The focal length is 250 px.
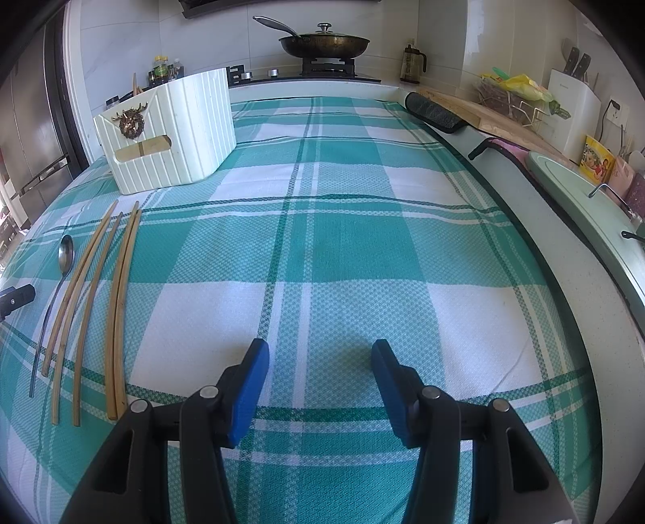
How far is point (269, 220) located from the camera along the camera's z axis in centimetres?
19.2

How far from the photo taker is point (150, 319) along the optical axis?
132mm

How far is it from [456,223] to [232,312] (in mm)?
190

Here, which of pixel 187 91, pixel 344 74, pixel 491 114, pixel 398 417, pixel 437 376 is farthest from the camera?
pixel 344 74

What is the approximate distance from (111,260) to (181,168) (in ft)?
0.414

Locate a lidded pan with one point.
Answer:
[324, 42]

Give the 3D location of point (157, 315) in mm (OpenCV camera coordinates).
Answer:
(-103, 23, 134)

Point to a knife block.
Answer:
(572, 100)

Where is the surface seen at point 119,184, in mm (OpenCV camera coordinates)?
(-262, -125, 229)

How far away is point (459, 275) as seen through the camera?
0.152 meters

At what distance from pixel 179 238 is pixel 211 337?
103 mm

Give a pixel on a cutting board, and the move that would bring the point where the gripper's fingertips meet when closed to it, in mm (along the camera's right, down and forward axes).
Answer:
[455,107], offset (205, -294, 133)

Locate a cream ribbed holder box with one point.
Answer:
(169, 133)

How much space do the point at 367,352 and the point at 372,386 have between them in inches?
0.74

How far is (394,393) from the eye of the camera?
0.258ft

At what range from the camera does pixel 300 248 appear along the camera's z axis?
170 mm

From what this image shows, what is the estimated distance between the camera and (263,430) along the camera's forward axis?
0.318 ft

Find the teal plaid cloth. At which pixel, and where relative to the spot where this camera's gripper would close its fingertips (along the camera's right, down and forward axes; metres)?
[343,241], offset (0.016, -0.063, 0.044)

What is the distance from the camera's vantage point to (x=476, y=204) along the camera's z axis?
0.207 meters

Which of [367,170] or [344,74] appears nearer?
[367,170]

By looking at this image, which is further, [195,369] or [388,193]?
[388,193]

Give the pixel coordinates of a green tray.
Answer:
(596, 213)

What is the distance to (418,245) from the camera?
17.0 cm
